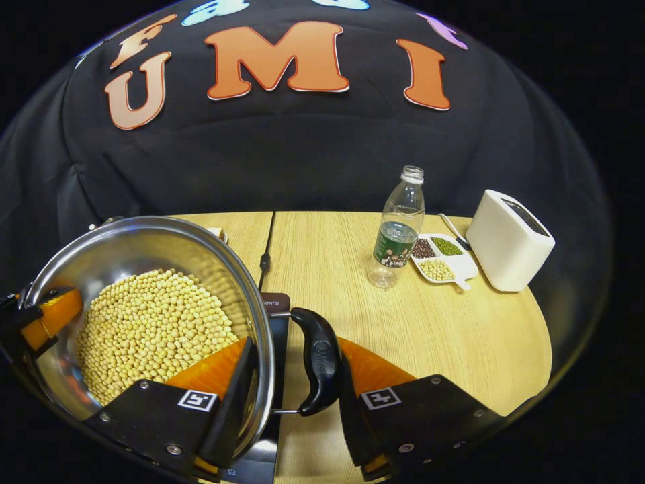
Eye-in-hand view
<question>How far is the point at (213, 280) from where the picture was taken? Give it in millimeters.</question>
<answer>176 millimeters</answer>
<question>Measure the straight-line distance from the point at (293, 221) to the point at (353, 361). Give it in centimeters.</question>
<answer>45.9 centimeters</answer>
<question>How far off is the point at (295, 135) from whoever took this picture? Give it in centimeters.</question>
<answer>47.9 centimeters</answer>
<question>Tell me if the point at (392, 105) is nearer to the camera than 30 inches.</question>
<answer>yep</answer>
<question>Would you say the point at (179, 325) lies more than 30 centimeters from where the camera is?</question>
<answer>nope</answer>
